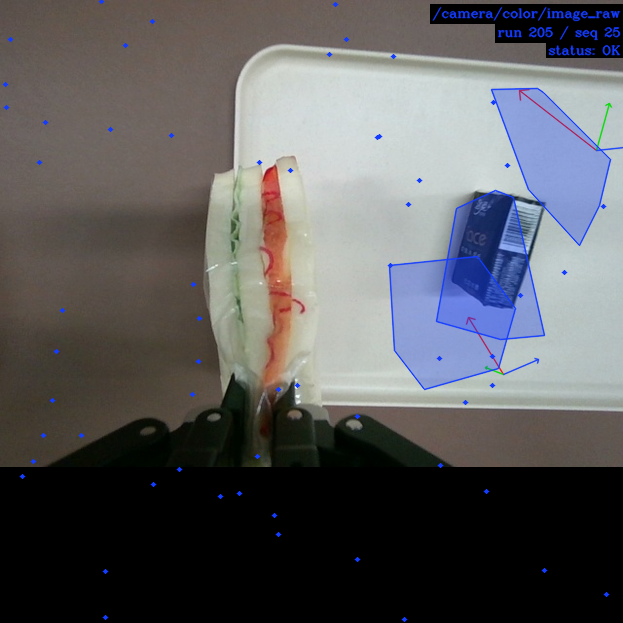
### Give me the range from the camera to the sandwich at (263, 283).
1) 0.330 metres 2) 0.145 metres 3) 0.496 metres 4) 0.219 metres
2

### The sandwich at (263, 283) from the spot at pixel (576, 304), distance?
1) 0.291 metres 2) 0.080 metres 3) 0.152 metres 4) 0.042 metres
1

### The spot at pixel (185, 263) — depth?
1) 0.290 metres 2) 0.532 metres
1

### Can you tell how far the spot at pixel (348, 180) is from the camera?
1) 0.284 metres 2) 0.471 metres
1

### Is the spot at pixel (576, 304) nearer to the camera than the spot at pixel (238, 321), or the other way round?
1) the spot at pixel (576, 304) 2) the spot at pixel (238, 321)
2

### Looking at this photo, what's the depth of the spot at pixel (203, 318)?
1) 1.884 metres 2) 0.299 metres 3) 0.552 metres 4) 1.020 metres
2

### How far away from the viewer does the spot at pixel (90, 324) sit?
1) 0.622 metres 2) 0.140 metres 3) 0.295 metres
3

